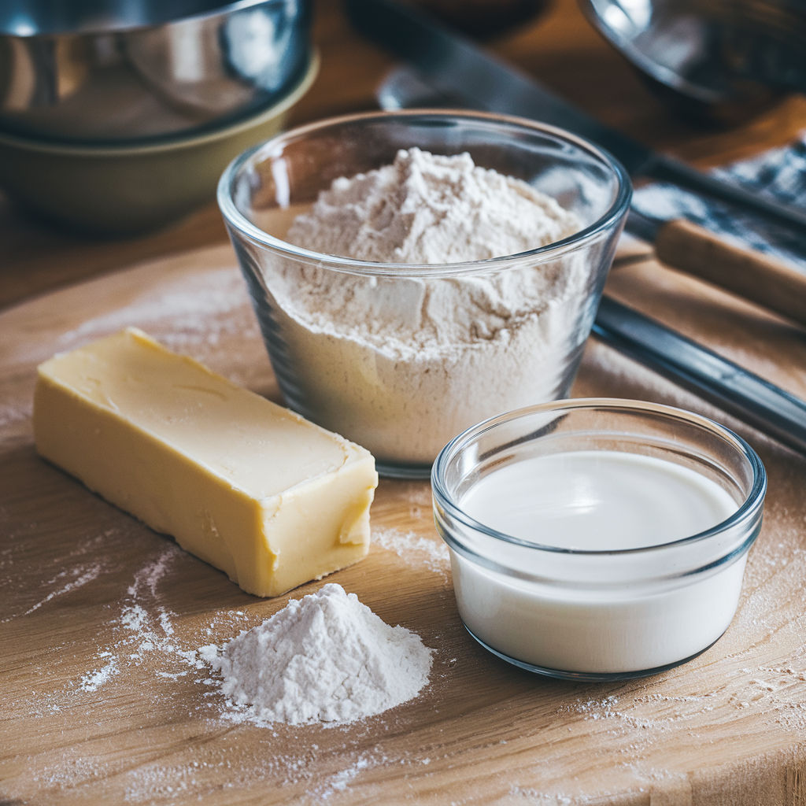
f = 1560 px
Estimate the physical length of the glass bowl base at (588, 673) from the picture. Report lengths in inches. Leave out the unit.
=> 2.7
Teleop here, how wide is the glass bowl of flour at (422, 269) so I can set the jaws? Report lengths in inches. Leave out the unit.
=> 5.2
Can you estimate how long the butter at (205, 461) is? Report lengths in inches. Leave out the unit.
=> 4.9
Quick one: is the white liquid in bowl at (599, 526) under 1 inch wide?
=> No.
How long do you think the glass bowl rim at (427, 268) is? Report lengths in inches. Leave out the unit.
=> 5.7
